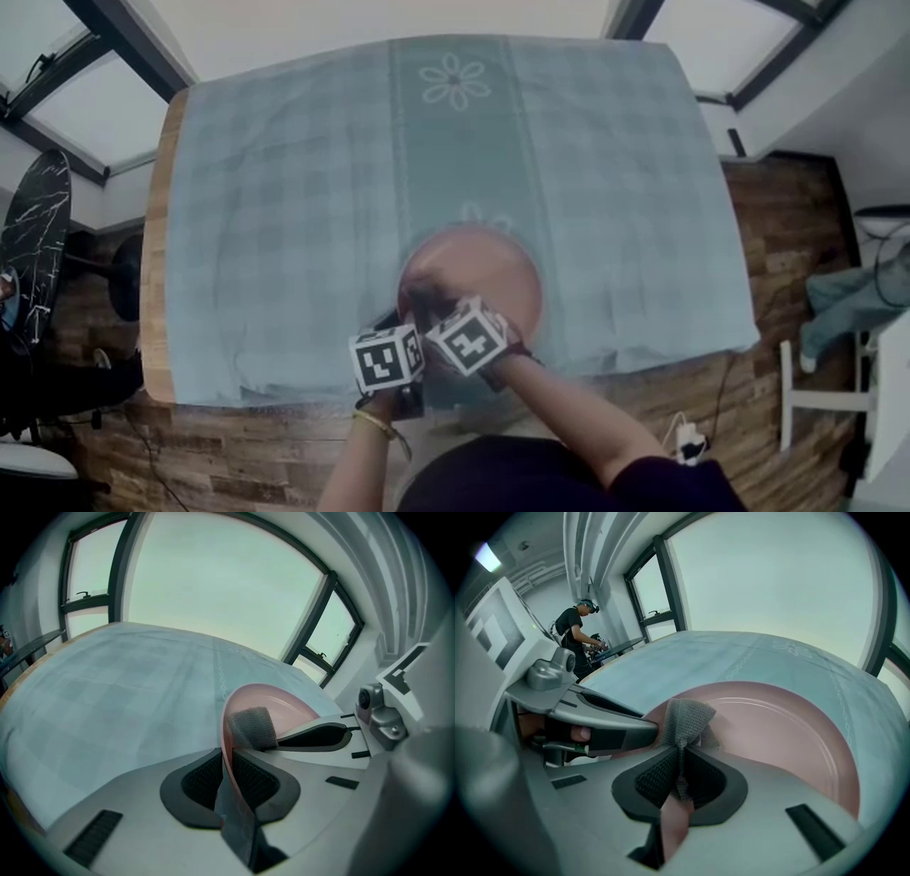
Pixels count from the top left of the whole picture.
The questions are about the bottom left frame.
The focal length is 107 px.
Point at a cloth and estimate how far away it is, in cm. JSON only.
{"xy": [253, 727], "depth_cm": 12.1}
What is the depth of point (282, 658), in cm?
101.2
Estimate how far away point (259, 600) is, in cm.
67.3
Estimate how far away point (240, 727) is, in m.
0.123
